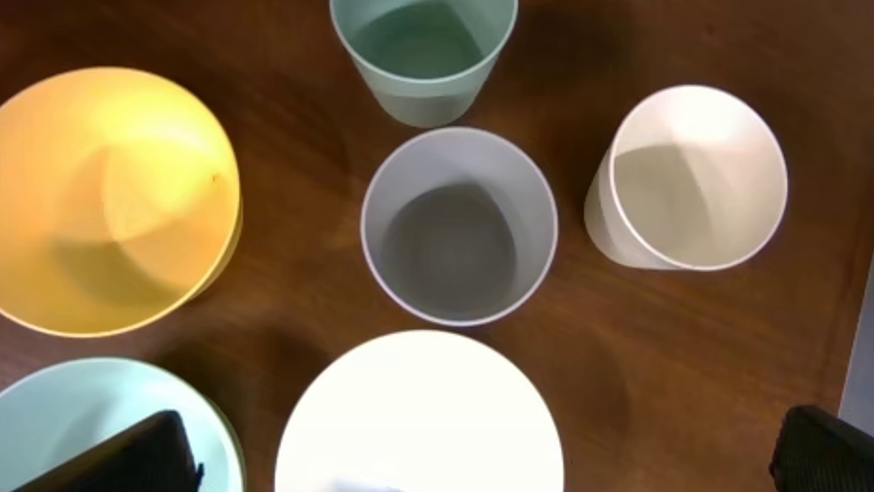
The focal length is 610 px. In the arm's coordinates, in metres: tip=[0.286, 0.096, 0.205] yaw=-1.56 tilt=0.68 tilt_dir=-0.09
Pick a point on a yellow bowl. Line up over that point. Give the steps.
Yellow bowl: at (95, 193)
Going straight down, the gripper lands at: (453, 387)
Offset right in the picture ~ -0.181 m
Offset up in the picture ~ 0.092 m
Picture right, in the arm's axes = (cos(yaw), sin(yaw)) = (cos(-1.56), sin(-1.56)) = (0.011, -1.000)
Picture up, in the arm's axes = (-sin(yaw), cos(yaw)) = (1.000, 0.011)
Move = offset right * picture right + offset up * picture up = -0.181 * (0.011, -1.000) + 0.092 * (1.000, 0.011) = (0.090, 0.182) m
Target = tip + move = (0.286, 0.096) + (0.090, 0.182) = (0.376, 0.278) m
Distance to move = sqrt(0.090**2 + 0.182**2) = 0.203 m
Lined up before moving (within 0.02 m)? 0.203 >= 0.02, so no
